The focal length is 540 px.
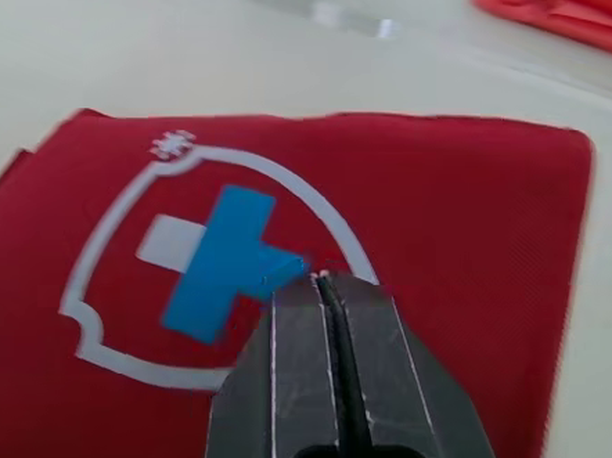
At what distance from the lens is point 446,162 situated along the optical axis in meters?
0.130

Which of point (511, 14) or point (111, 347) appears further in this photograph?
point (511, 14)

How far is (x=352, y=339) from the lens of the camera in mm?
69

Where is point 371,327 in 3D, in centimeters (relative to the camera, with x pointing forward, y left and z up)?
(7.2, -0.9, -1.3)

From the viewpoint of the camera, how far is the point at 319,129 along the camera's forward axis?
141mm

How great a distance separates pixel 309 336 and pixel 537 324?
56 mm

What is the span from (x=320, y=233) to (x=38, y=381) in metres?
0.066

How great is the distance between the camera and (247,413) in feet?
0.199

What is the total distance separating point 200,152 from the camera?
0.139 meters

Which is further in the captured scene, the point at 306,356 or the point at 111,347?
the point at 111,347

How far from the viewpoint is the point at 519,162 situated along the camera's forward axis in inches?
5.03

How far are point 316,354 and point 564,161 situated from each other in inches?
3.59

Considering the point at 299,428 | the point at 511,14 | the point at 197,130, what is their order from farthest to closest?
the point at 511,14
the point at 197,130
the point at 299,428

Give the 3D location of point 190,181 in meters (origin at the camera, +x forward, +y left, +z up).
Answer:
(0.133, 0.029, 0.012)

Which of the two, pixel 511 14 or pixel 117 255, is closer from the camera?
pixel 117 255

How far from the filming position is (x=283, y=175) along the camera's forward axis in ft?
0.432

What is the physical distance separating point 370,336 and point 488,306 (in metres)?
0.045

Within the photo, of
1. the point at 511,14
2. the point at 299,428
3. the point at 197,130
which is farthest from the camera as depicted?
the point at 511,14

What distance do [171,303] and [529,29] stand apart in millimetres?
479

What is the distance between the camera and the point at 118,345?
0.107 m

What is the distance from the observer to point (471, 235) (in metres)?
0.117

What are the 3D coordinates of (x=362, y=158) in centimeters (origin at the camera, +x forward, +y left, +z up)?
(13.3, -1.3, 1.7)
